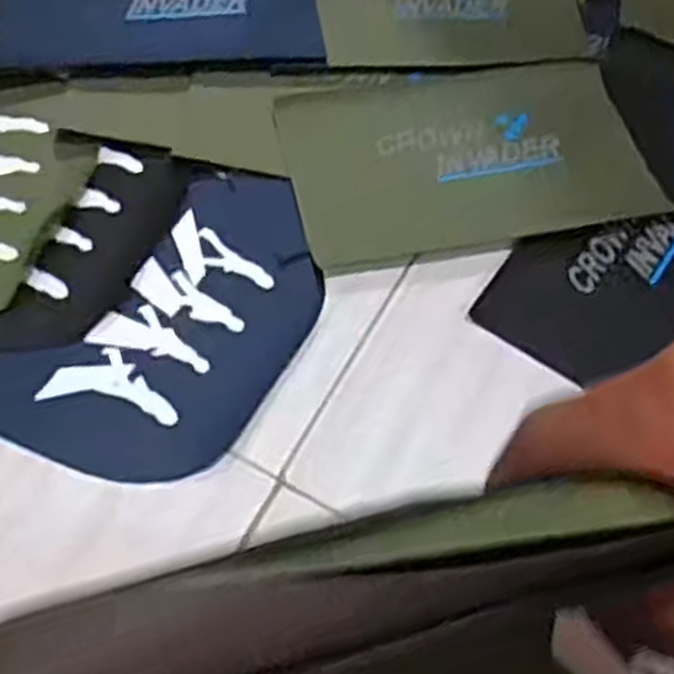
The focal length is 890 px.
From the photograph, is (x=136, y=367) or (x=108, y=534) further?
(x=136, y=367)

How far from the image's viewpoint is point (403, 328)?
70.6 centimetres

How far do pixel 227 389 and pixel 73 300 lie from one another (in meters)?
0.148

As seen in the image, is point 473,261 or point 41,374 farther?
point 473,261

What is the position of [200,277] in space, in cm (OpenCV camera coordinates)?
(-11.2, -4.9, 72.1)

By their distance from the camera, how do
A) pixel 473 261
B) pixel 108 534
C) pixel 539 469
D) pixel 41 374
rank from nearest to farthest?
pixel 539 469
pixel 108 534
pixel 41 374
pixel 473 261

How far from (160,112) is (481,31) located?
0.332 m

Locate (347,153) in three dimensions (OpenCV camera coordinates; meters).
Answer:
(0.009, -0.168, 0.812)

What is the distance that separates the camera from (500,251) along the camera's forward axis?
74.8 centimetres

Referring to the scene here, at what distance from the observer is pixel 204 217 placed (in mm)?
751

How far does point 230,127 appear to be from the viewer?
0.799 metres

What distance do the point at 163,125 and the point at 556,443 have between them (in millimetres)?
655

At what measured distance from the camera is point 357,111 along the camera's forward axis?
819 mm

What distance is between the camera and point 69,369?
0.669m

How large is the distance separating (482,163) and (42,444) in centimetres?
45.3

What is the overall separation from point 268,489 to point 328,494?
0.043 metres

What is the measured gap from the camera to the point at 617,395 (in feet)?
0.616

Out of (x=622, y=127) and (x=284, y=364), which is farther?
(x=622, y=127)

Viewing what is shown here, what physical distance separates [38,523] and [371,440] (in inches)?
9.58

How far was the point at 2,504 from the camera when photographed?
1.978 ft

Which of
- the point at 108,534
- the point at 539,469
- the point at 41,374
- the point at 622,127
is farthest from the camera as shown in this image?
the point at 622,127

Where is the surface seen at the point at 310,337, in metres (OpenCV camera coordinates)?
(-0.021, 0.000, 0.700)

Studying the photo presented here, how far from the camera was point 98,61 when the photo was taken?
841mm
